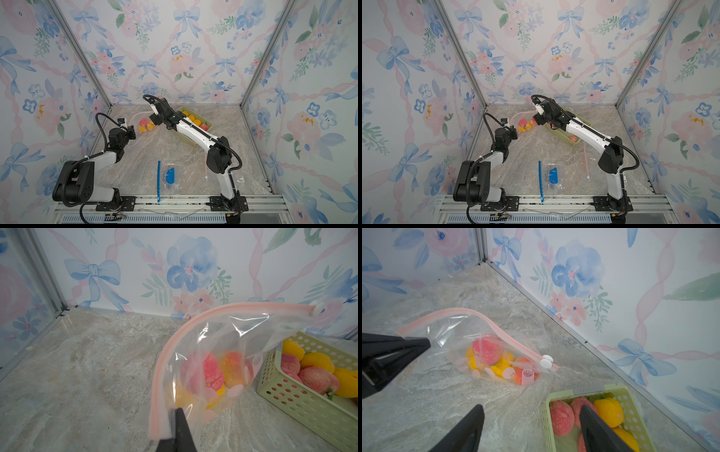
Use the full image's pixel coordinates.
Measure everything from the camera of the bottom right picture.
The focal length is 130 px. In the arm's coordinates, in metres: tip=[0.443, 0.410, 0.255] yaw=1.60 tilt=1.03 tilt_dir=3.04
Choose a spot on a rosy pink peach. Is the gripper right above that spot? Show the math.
Rosy pink peach: at (488, 350)
Spot straight below the gripper: (511, 419)
Gap right in the image ≈ -0.063 m
Gap up in the image ≈ 0.102 m
Image right, in the arm's axes = (cos(yaw), sin(yaw)) = (cos(1.60), sin(1.60)) = (-0.029, 1.000)
Image up, in the arm's axes = (-sin(yaw), cos(yaw)) = (-1.000, -0.029)
Move = gap right × image right + gap up × image up = -0.063 × (-0.029, 1.000) + 0.102 × (-1.000, -0.029) = (-0.100, -0.066) m
Goal = tip + move = (0.443, 0.410) + (-0.100, -0.066) = (0.343, 0.344) m
Distance to move = √((-0.100)² + (-0.066)²) = 0.120 m
Lined up (within 0.02 m)? 0.120 ≥ 0.02, so no
